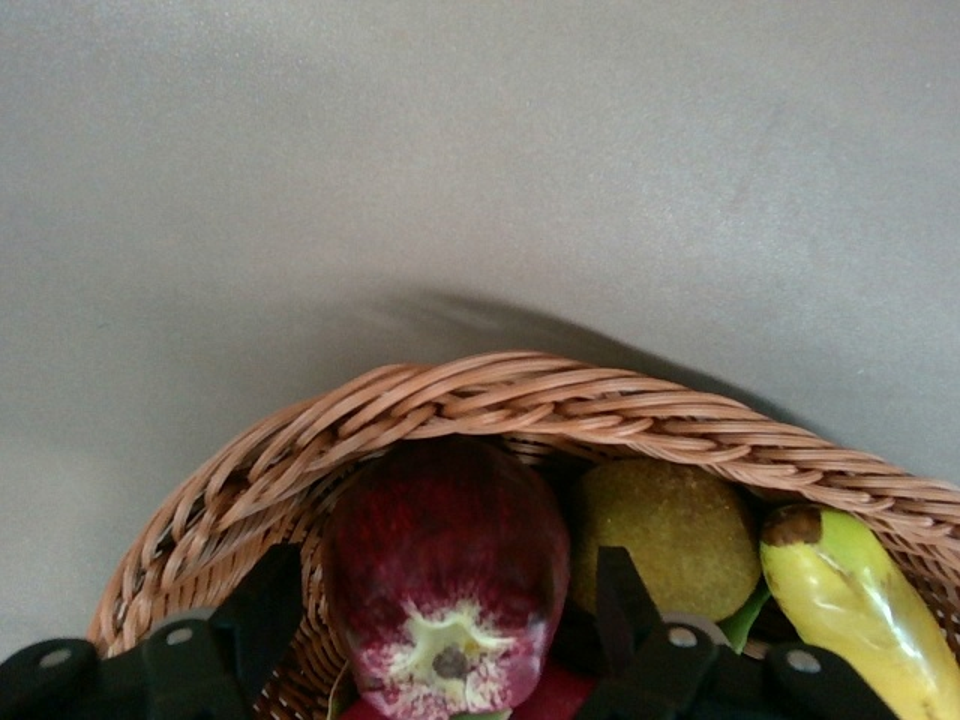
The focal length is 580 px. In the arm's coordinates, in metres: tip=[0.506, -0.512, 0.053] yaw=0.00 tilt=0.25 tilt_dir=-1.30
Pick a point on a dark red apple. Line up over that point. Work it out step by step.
Dark red apple: at (443, 563)
Where the gripper would land: (448, 586)
Gap right in the picture ≈ 0.000 m
Gap up in the picture ≈ 0.025 m
Picture right, in the arm's axes = (cos(yaw), sin(yaw)) = (cos(0.00), sin(0.00)) = (1.000, 0.000)
Picture up, in the arm's axes = (-sin(yaw), cos(yaw)) = (0.000, 1.000)
Move = gap right × picture right + gap up × picture up = 0.000 × (1.000, 0.000) + 0.025 × (0.000, 1.000) = (0.000, 0.025) m
New position = tip + move = (0.506, -0.512) + (0.000, 0.025) = (0.506, -0.487) m
Length of the move = √(0.000² + 0.025²) = 0.025 m
Lined up before moving (within 0.02 m)? 0.025 ≥ 0.02, so no
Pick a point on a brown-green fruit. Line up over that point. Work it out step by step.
Brown-green fruit: at (668, 525)
Where the gripper would land: (448, 586)
Gap right in the picture ≈ 0.067 m
Gap up in the picture ≈ 0.009 m
Picture right, in the arm's axes = (cos(yaw), sin(yaw)) = (cos(0.00), sin(0.00)) = (1.000, 0.000)
Picture up, in the arm's axes = (-sin(yaw), cos(yaw)) = (0.000, 1.000)
Move = gap right × picture right + gap up × picture up = 0.067 × (1.000, 0.000) + 0.009 × (0.000, 1.000) = (0.067, 0.009) m
New position = tip + move = (0.506, -0.512) + (0.067, 0.009) = (0.573, -0.503) m
Length of the move = √(0.067² + 0.009²) = 0.068 m
Lined up before moving (within 0.02 m)? 0.068 ≥ 0.02, so no
